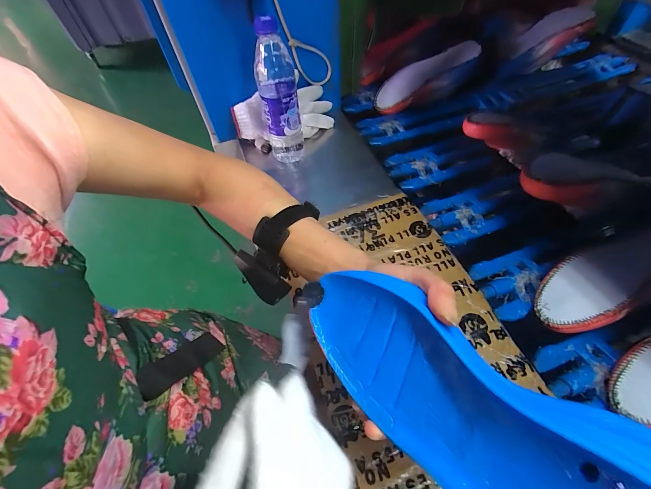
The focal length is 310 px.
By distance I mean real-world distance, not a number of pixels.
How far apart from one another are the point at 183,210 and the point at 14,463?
124.8 centimetres

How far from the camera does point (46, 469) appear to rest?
15.3 centimetres

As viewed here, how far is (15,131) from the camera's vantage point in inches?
7.45

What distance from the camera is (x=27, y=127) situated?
19.4cm

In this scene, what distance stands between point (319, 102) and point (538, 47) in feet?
1.777

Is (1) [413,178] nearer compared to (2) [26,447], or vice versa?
(2) [26,447]

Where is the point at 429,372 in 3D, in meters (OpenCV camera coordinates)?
(0.072, 0.088, 0.212)

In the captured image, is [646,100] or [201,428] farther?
[646,100]

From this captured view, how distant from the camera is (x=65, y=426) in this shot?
0.541 ft

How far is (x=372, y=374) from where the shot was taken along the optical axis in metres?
0.247

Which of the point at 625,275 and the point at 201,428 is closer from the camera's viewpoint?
the point at 201,428

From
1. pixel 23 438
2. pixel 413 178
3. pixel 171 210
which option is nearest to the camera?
pixel 23 438

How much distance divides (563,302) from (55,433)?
0.527 metres

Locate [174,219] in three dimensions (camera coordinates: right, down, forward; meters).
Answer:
(-0.631, -0.103, 1.284)

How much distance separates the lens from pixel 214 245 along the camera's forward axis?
1.325 m

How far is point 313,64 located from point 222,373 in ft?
1.810

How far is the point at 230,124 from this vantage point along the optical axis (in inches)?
24.84

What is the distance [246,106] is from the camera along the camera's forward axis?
580 mm

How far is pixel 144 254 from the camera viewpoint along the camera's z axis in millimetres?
1261

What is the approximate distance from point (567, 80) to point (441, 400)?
3.033 ft

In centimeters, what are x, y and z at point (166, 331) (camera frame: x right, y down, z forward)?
(-19.1, 10.3, 36.9)

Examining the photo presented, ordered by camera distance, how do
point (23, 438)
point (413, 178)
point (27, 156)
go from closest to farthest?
point (23, 438), point (27, 156), point (413, 178)

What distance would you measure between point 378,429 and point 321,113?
0.572 meters
